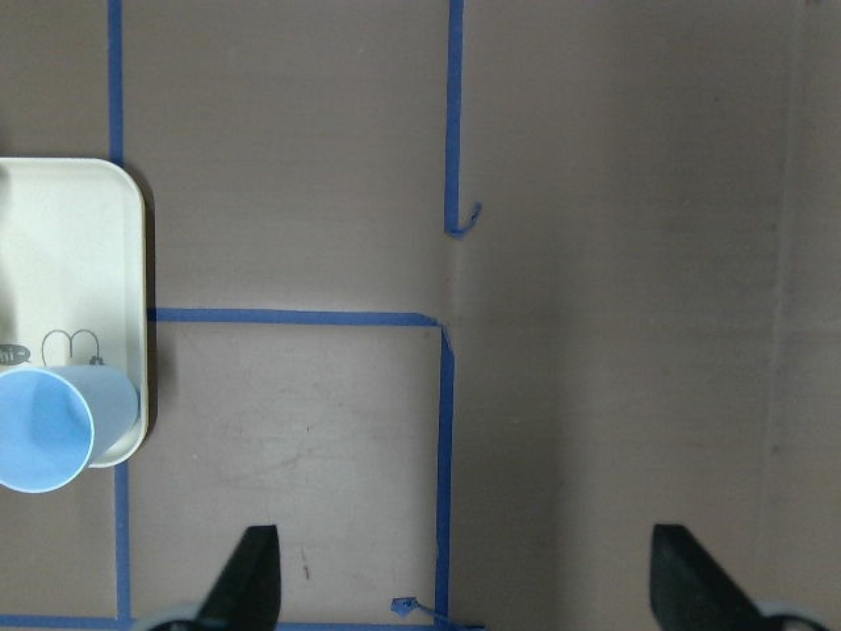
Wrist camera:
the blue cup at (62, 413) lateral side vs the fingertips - left
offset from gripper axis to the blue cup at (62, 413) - 275 millimetres to the left; 42 millimetres down
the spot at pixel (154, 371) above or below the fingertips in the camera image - above
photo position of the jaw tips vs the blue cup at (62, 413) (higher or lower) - lower
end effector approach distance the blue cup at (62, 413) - 272 millimetres
